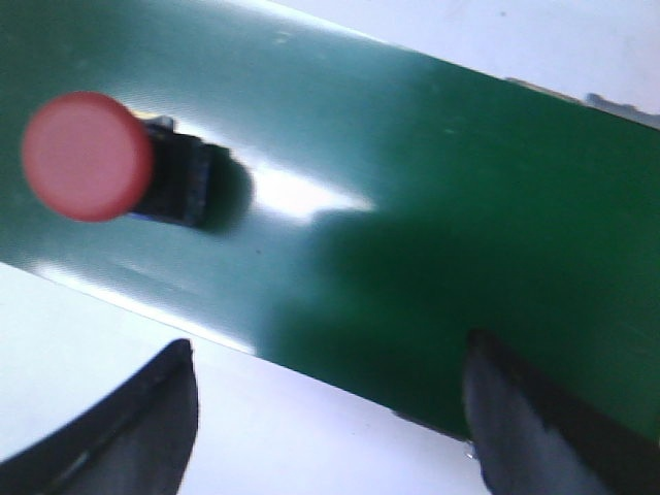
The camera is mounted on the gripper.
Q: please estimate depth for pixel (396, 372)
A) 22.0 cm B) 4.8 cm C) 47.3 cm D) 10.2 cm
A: A)
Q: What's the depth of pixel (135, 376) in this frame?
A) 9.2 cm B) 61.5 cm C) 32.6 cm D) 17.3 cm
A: A)
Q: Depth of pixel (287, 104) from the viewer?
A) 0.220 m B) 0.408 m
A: A)
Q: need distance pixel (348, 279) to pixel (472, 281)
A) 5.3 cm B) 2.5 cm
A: A)
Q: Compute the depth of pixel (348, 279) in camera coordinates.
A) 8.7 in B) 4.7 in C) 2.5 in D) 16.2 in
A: A)
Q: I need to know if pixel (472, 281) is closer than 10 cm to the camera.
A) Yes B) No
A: B)
